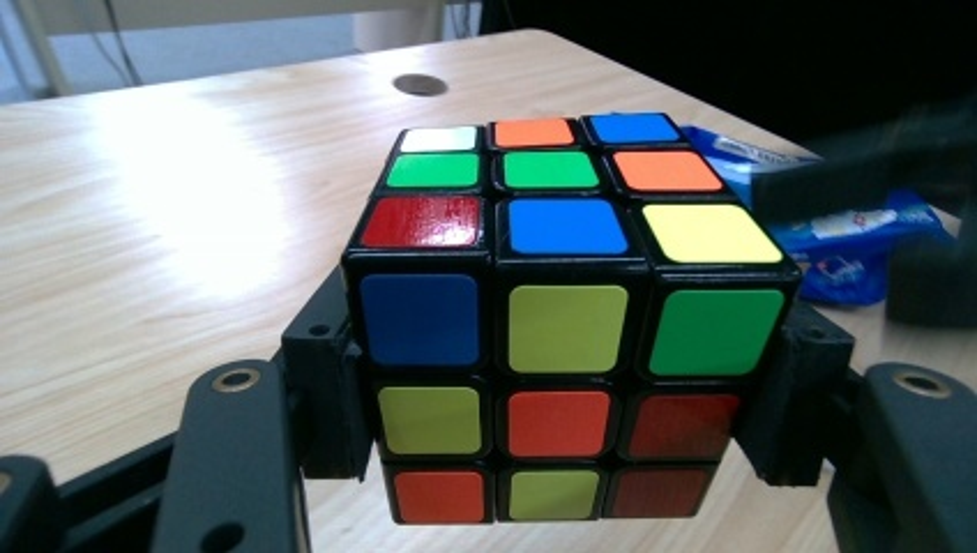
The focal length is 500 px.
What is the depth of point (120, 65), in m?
1.260
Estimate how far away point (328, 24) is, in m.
1.684
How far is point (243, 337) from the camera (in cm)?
22.0
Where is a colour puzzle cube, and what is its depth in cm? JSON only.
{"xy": [572, 282], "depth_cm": 6.3}
